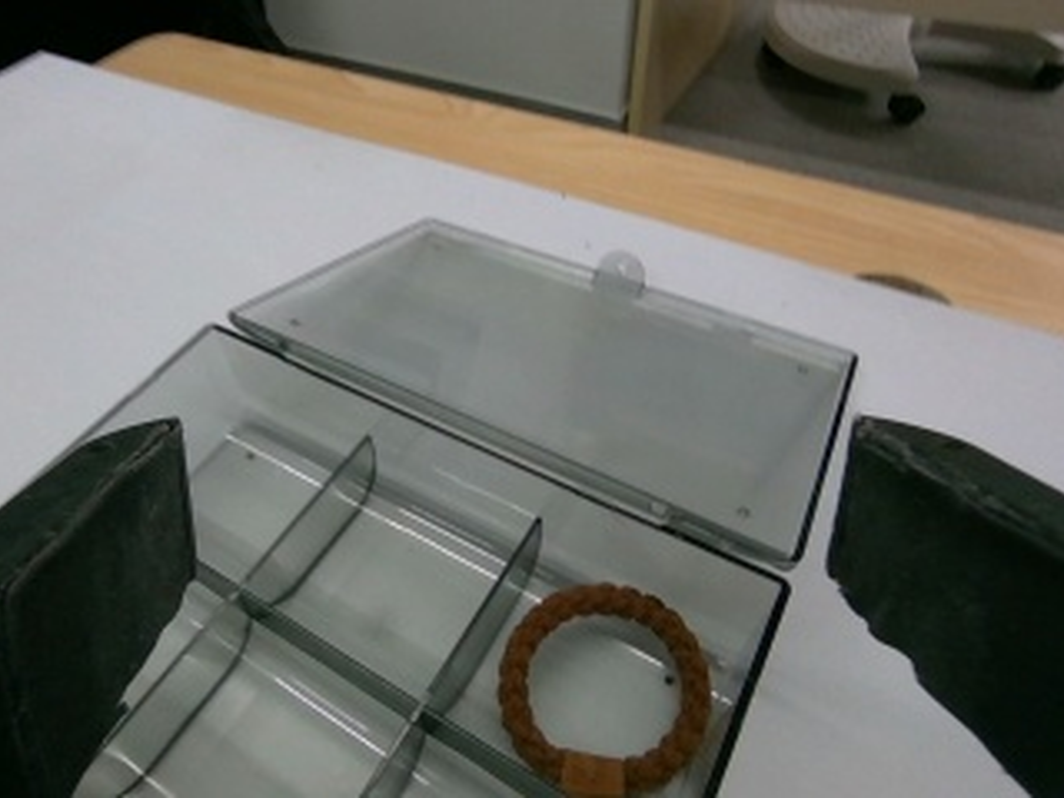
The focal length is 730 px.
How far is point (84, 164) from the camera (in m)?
0.40
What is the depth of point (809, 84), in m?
1.70
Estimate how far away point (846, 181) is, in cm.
143.4
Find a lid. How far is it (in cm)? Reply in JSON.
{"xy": [663, 400], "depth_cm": 25.3}
